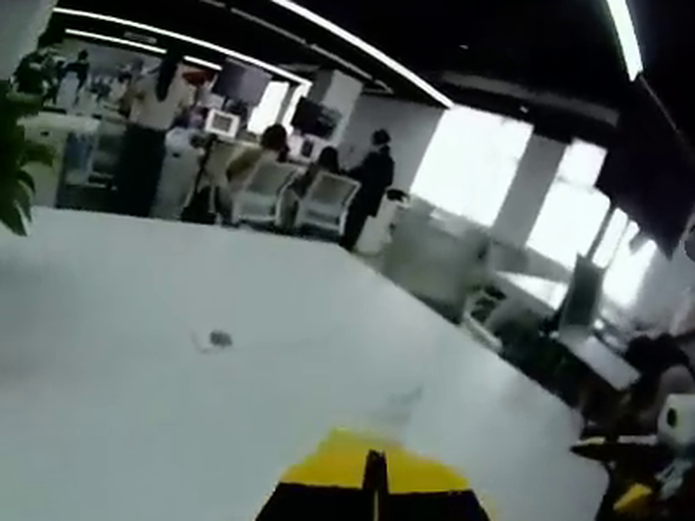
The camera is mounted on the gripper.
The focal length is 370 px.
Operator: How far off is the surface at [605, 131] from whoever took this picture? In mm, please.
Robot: 3316
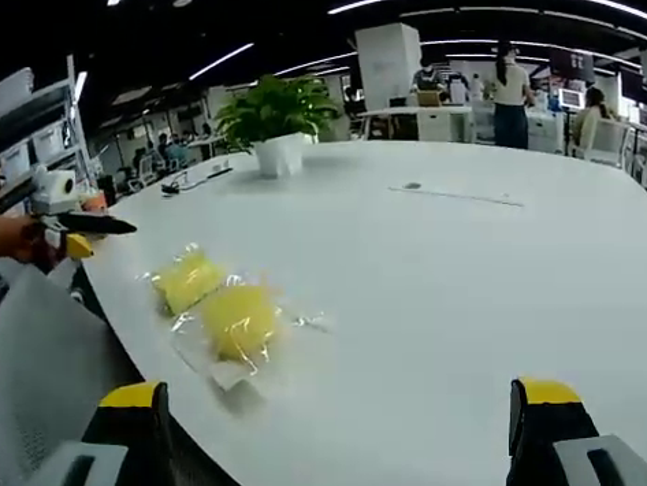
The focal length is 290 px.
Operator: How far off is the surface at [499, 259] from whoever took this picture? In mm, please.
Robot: 321
